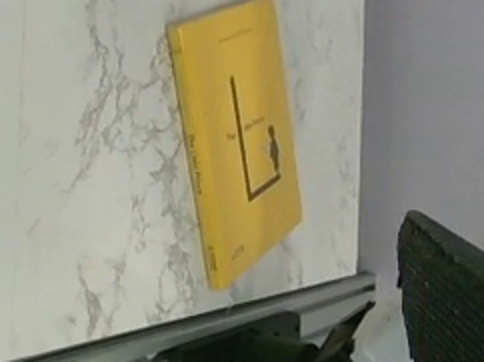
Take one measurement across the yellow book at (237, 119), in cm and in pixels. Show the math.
True size ≈ 21.5 cm
Edges: (220, 11), (259, 257)
Size in pixels = √((259 - 220)² + (257 - 11)²) = 249 px
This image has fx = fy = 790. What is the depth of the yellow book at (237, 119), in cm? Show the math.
Distance from the camera = focal length × true size / size in pixels = 790 × 21.5 / 249 = 68.2 cm
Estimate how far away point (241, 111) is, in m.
0.650
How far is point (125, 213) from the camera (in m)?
0.550
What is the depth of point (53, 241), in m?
0.494
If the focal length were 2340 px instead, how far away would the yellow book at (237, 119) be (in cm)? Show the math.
Distance from the camera = focal length × true size / size in pixels = 2340 × 21.5 / 249 = 202.0 cm
